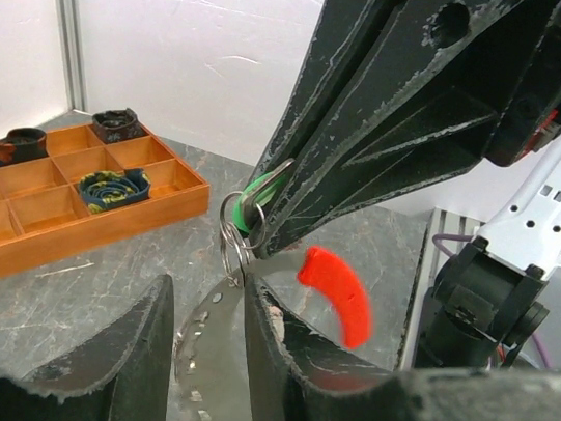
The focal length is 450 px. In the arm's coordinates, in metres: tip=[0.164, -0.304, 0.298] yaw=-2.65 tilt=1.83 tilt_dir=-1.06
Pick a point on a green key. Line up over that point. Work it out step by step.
Green key: pixel (259, 200)
Spot straight below the gripper: below the image
Error right in the image ≈ 0.013 m
Error up in the image ≈ 0.001 m
Image right, in the arm's axes = (cos(yaw), sin(yaw)) = (cos(-2.65), sin(-2.65)) = (-0.882, -0.472)
Image up, in the arm's axes = (-sin(yaw), cos(yaw)) = (0.472, -0.882)
Move = error right × image right + error up × image up = 0.013 × (-0.882, -0.472) + 0.001 × (0.472, -0.882) = (-0.011, -0.007) m
Target = tip + move = (0.164, -0.304) + (-0.011, -0.007) = (0.153, -0.311) m
Distance to move = √((-0.011)² + (-0.007)²) = 0.013 m
Already lined up (within 0.02 m)? 0.013 < 0.02, so yes
